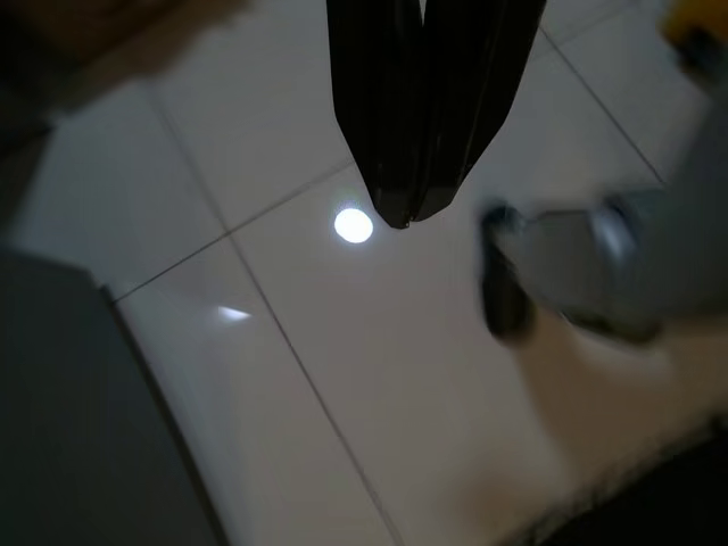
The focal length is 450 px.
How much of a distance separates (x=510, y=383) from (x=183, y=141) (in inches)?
25.71

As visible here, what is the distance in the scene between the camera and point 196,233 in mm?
709

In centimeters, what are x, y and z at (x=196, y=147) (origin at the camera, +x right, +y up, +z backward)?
(-28.5, 21.7, -75.8)

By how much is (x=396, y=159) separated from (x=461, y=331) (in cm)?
59.7

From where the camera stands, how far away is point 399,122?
74mm

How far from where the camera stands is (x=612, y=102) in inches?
26.68

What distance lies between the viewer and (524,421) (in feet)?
2.088

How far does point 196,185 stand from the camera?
0.732 metres

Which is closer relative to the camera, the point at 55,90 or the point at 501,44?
the point at 501,44

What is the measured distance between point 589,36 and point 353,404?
2.198 feet

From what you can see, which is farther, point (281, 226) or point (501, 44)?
point (281, 226)

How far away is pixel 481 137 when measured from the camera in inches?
3.04

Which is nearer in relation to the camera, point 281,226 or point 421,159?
point 421,159

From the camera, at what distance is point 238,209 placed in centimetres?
70.9

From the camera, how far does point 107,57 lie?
2.821 ft

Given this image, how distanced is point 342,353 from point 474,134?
0.605 meters

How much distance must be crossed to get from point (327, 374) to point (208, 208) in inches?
12.61

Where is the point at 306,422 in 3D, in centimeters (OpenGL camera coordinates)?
(-8.6, -21.1, -65.3)

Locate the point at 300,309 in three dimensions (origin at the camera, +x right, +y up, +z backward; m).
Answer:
(-0.098, -0.049, -0.677)

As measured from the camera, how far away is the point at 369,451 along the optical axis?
2.107 ft

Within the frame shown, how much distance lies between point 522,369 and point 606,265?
393 millimetres
